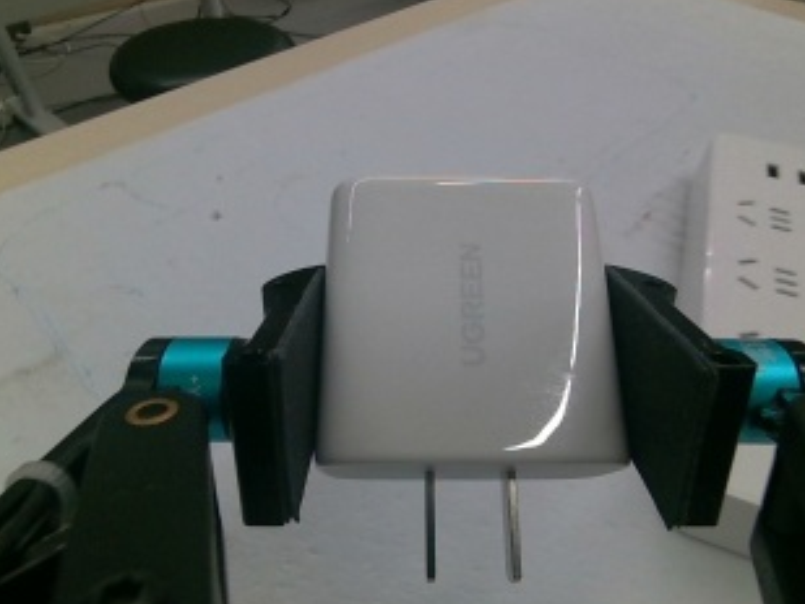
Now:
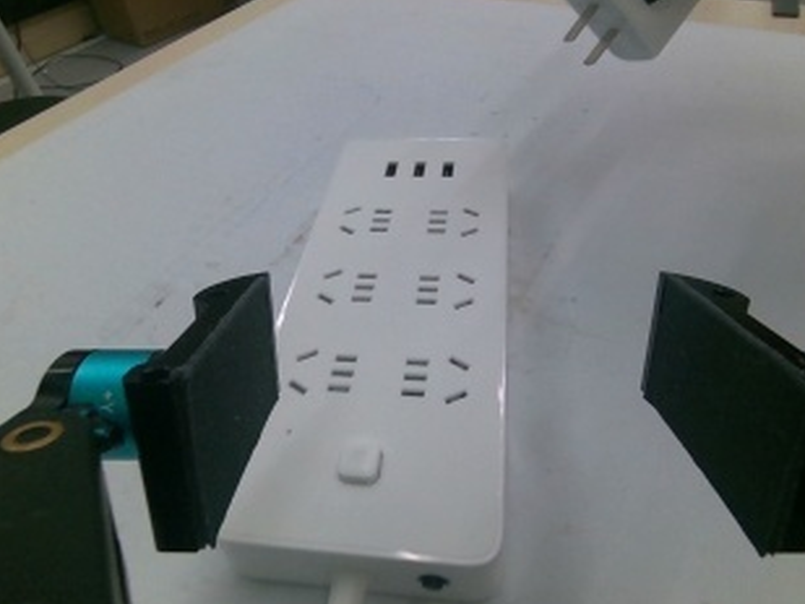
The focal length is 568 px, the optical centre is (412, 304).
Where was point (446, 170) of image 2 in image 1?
out of view
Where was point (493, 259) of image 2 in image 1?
out of view
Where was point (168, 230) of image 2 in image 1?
[508, 176]
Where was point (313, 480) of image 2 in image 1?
hidden
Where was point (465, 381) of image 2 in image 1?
out of view
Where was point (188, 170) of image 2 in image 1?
[513, 123]
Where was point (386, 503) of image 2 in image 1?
out of view
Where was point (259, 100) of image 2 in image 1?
[567, 70]
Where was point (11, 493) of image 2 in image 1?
on the gripper
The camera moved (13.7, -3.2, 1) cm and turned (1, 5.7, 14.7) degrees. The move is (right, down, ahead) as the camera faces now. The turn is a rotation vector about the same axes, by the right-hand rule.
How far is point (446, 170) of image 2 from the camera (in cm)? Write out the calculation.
In image 1: out of view, so can't triangulate
Depth by eye ~ 27.7 cm
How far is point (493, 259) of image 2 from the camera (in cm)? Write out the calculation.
In image 1: out of view, so can't triangulate
Depth by eye ~ 23.0 cm
